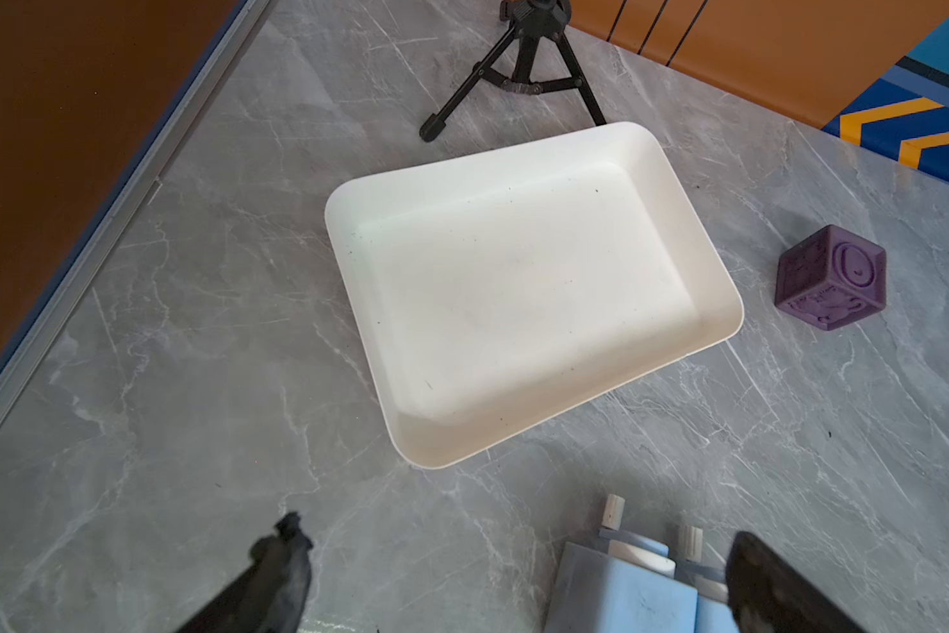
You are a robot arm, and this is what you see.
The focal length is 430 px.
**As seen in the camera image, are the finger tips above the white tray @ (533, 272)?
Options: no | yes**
no

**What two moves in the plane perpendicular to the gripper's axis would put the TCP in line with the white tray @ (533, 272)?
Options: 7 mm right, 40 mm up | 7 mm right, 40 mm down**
7 mm right, 40 mm down

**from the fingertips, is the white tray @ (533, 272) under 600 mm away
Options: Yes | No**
Yes

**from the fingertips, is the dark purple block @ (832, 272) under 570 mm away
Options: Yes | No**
Yes

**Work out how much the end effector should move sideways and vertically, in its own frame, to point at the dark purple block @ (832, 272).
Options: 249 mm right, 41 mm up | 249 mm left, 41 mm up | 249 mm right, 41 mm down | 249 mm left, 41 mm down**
249 mm right, 41 mm down

